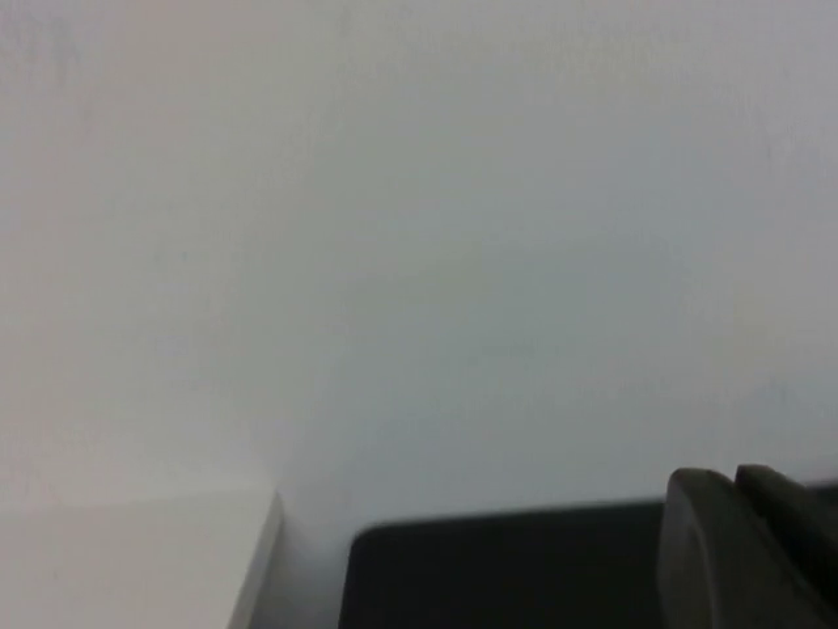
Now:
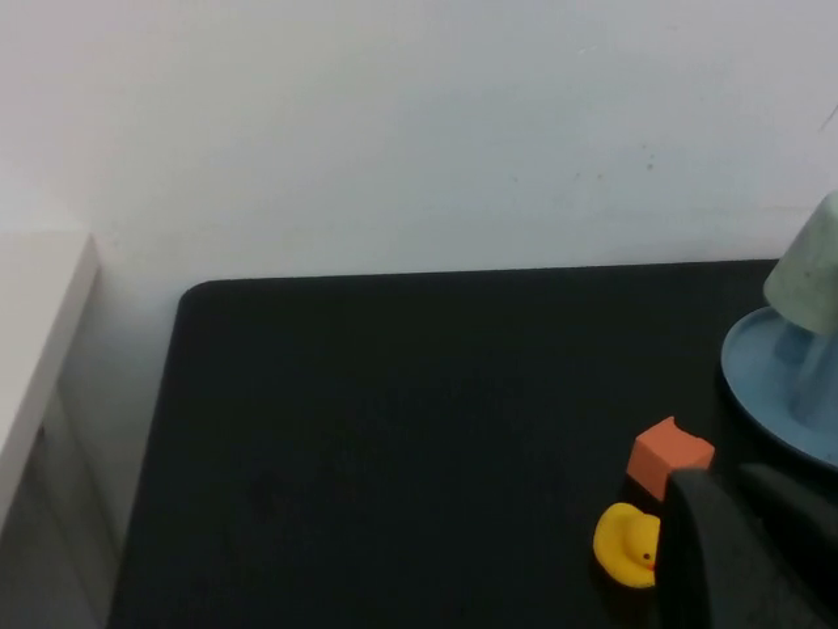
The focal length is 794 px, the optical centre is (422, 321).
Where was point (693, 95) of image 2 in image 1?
[815, 320]
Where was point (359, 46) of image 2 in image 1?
[498, 310]
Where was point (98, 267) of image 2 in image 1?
[282, 520]
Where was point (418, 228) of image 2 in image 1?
[566, 465]
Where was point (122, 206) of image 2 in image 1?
[301, 464]
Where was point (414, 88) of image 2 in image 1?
[549, 339]
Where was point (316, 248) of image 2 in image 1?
[471, 490]
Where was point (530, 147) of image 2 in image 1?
[664, 381]
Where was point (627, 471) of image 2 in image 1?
out of view
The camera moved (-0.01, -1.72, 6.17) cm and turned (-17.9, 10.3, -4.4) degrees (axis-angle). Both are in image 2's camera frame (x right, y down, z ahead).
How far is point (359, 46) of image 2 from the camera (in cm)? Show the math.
In image 1: (498, 310)
Lens distortion: small
Corrected for the turn = (498, 310) rotated by (17.9, -10.3, 4.4) degrees = (365, 53)
Disparity in y = 53 − 46 = 7 px, too small to triangulate
Estimated depth ≈ 61.2 cm
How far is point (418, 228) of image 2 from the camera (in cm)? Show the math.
In image 1: (566, 465)
Lens distortion: small
Corrected for the turn = (566, 465) rotated by (17.9, -10.3, 4.4) degrees = (418, 219)
Disparity in y = 219 − 228 = -9 px, too small to triangulate
Estimated depth ≈ 72.9 cm
